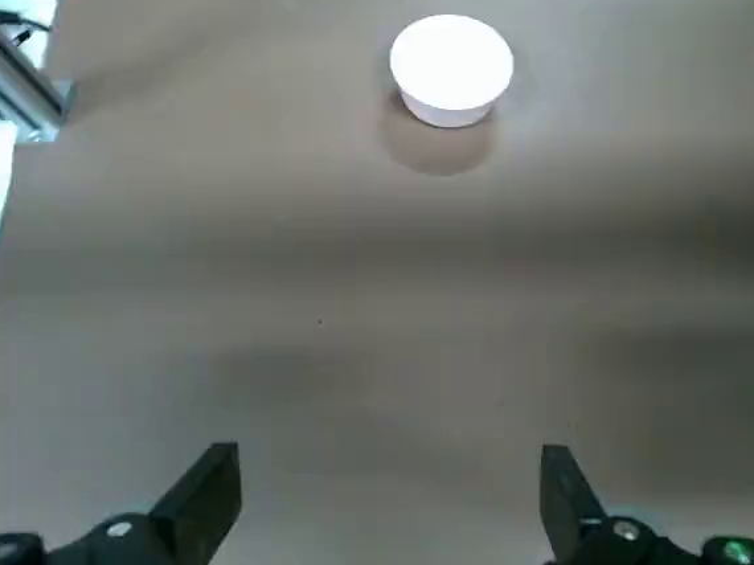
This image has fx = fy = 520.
Not the length, the width: how wide is the small white container (centimetres)? Reply in plain English.
The small white container: about 12 cm.

Find the distance between the small white container and the camera. Measure in centimetres. Reply in plain English.
That's 51 cm.

